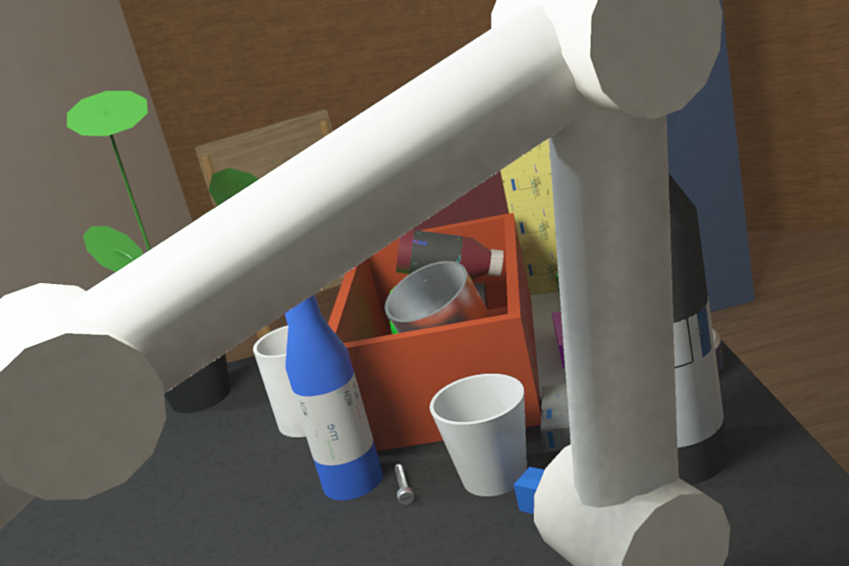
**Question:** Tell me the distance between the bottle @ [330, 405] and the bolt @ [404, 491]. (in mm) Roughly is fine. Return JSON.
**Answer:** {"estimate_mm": 104}

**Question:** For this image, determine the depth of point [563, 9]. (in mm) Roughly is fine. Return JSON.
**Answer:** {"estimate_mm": 514}

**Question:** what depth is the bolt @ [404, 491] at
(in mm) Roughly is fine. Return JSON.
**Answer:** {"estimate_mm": 920}

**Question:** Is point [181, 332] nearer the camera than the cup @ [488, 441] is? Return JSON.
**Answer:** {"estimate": true}

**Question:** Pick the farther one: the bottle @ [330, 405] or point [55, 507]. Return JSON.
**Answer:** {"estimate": "point [55, 507]"}

